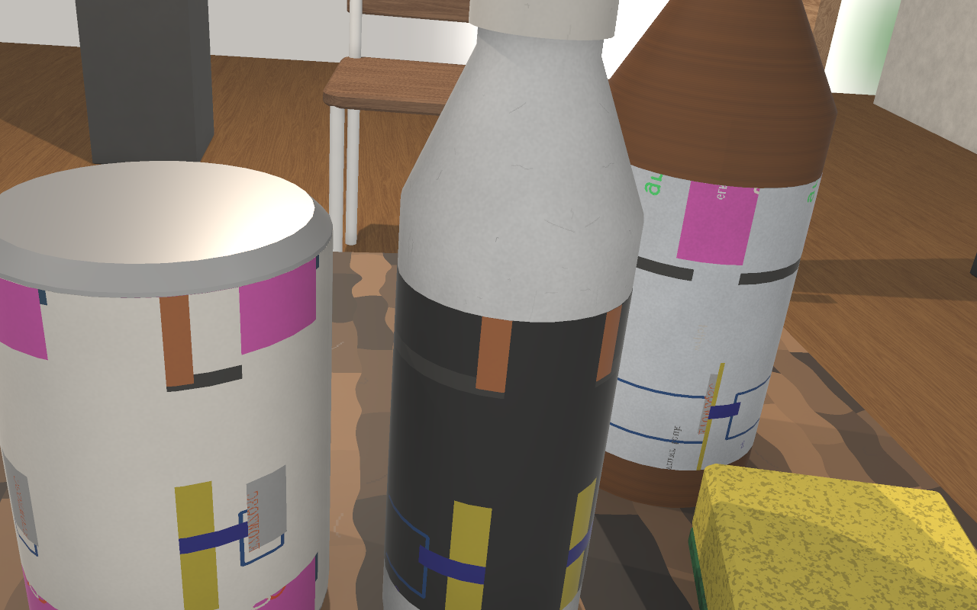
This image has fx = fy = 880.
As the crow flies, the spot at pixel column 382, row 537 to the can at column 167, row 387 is 113 millimeters.
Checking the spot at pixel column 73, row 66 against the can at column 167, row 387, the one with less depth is the can at column 167, row 387.
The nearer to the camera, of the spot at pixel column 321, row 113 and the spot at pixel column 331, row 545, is the spot at pixel column 331, row 545.
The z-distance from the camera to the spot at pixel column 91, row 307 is 158 millimeters.
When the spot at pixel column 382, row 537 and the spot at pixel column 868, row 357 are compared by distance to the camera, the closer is the spot at pixel column 382, row 537.
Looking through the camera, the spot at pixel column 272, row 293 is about 173 millimeters away.
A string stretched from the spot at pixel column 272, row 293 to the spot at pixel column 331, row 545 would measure 111 millimeters.
